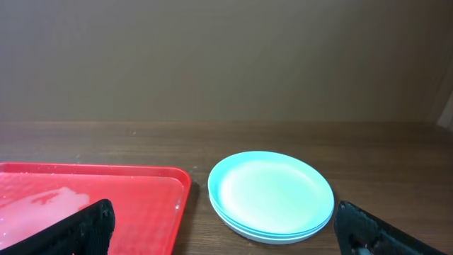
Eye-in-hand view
Operator: you're the gripper. is the tray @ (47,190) less than 70 centimeters from your fingertips? Yes or no?
Robot: yes
